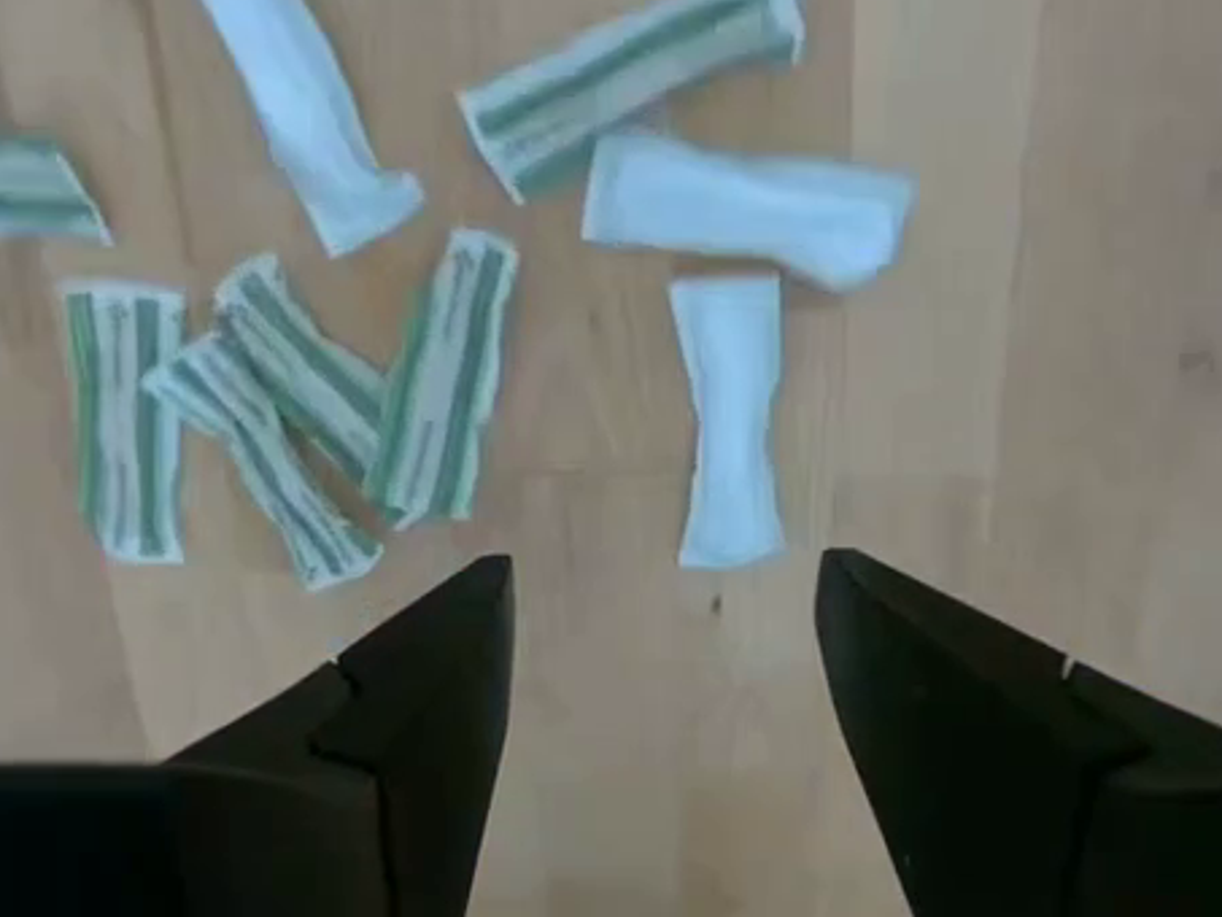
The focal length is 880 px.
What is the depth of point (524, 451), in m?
0.265
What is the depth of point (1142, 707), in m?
0.066
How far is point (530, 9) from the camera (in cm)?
22.9
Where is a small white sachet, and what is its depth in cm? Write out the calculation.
Pixel: (810, 214)
Edge pixels: (592, 177), (899, 239)
Apparent size = √((899 − 592)² + (239 − 177)²) = 313 px
Physical size ≈ 8.5 cm
Depth = focal length × physical size ÷ apparent size = 880 × 8.5 ÷ 313 = 23.9 cm
